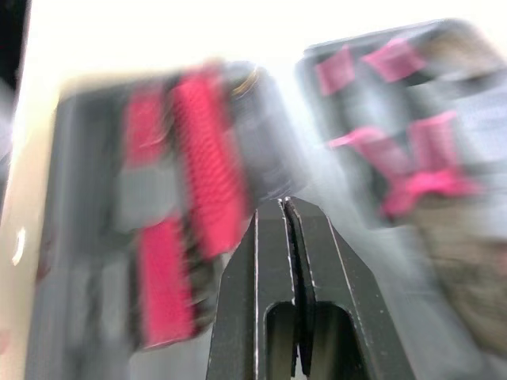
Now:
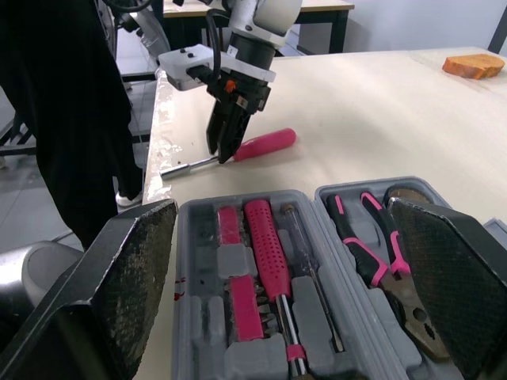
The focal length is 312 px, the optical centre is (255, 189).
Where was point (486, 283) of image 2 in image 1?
on the gripper
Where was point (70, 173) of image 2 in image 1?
out of view
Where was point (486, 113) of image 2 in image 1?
out of view
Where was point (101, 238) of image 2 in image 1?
on the gripper
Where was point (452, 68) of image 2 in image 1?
out of view
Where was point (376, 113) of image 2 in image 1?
out of view
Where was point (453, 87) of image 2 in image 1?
out of view
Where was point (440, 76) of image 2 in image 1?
out of view
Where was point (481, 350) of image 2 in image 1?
on the gripper
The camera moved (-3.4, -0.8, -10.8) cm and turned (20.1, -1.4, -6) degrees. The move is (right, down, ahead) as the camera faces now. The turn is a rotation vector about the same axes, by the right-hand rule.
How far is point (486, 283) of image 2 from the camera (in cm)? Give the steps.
Match in image 1: it moves with the camera, so can't triangulate
Depth ≈ 6.0 cm
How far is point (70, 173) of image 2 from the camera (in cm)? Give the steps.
Match in image 1: out of view, so can't triangulate
Depth ≈ 82.8 cm
